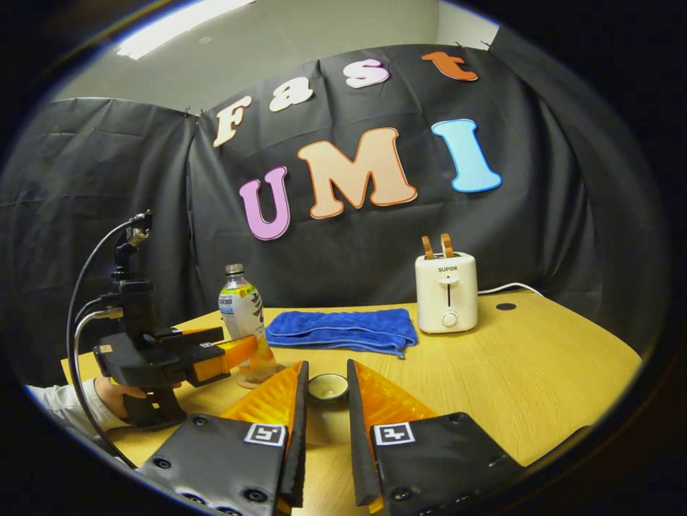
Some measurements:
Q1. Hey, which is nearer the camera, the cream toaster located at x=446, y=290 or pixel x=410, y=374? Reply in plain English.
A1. Pixel x=410, y=374 sits closer.

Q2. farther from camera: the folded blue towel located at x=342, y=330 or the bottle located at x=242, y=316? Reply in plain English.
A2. The folded blue towel is further.

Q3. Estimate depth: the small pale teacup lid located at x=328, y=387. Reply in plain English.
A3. 4.7 inches, roughly.

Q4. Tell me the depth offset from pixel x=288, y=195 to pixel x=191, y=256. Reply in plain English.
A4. Roughly 7.1 inches farther from the camera.

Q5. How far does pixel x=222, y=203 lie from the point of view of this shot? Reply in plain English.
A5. Pixel x=222, y=203 sits about 39.1 inches away.

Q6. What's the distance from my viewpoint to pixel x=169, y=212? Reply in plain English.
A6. Maybe 38.2 inches.

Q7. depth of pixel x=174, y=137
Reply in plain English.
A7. The camera is 40.9 inches from pixel x=174, y=137.

